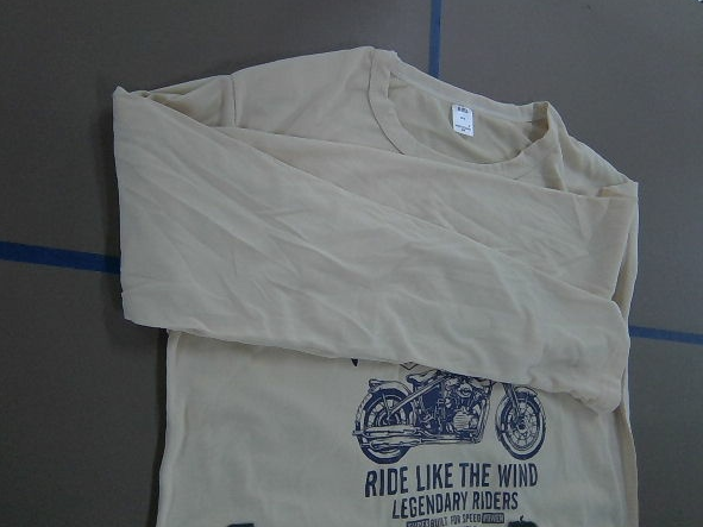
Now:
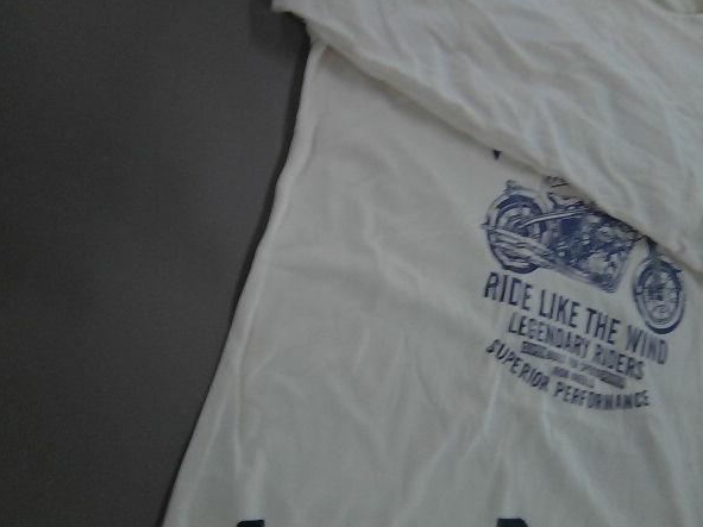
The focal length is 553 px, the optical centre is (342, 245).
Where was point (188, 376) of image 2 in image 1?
out of view
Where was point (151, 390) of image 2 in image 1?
out of view
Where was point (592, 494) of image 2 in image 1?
out of view
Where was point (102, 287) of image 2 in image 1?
out of view
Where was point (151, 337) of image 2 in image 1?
out of view
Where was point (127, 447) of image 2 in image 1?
out of view
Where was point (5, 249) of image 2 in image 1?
out of view
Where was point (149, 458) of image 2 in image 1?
out of view
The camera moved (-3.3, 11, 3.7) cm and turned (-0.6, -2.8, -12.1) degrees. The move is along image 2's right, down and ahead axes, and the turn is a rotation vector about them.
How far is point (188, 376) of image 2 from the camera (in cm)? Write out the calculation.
Match in image 1: out of view, so can't triangulate
Estimated depth ≈ 28.5 cm
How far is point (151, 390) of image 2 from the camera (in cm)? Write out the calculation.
Match in image 1: out of view, so can't triangulate
Estimated depth ≈ 27.7 cm
